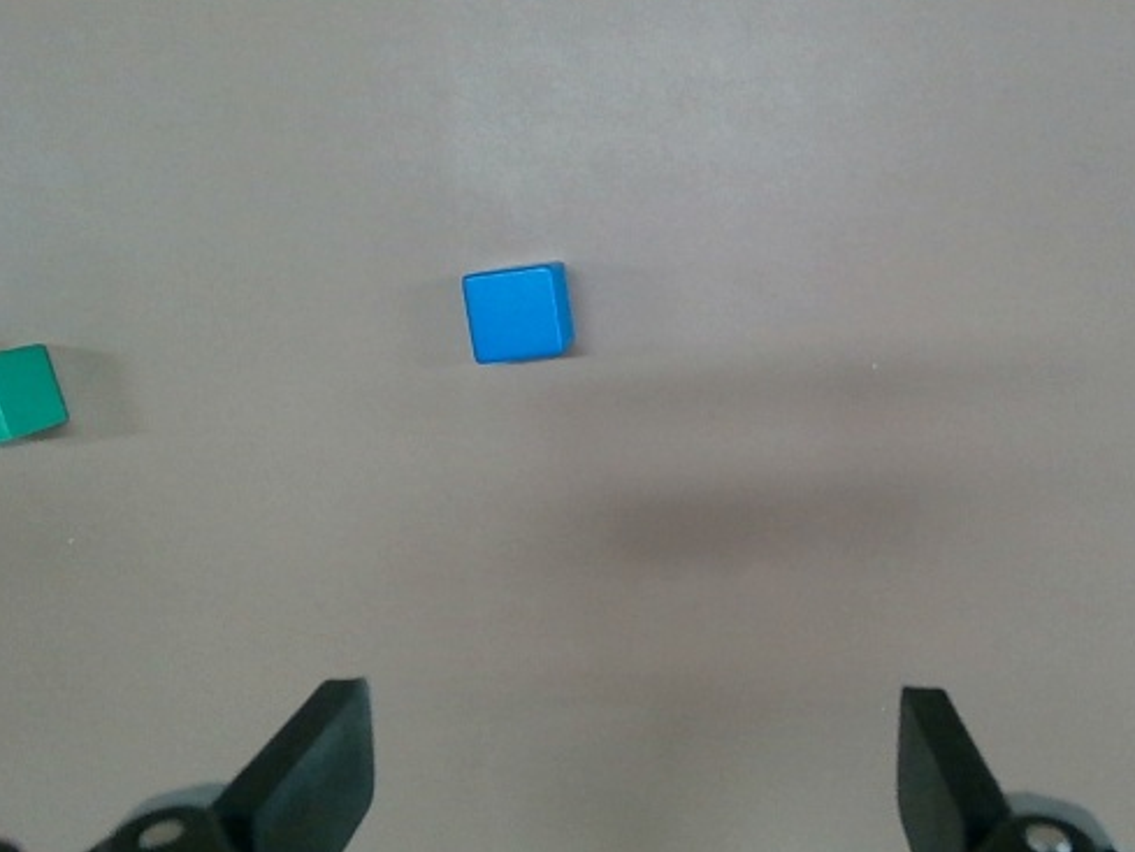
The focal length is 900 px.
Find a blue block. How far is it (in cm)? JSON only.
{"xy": [518, 314], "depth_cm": 49.8}
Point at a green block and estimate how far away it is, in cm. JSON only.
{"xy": [3, 395], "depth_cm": 51.0}
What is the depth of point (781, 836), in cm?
60.5
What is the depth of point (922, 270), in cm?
53.8
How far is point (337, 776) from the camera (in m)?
0.137
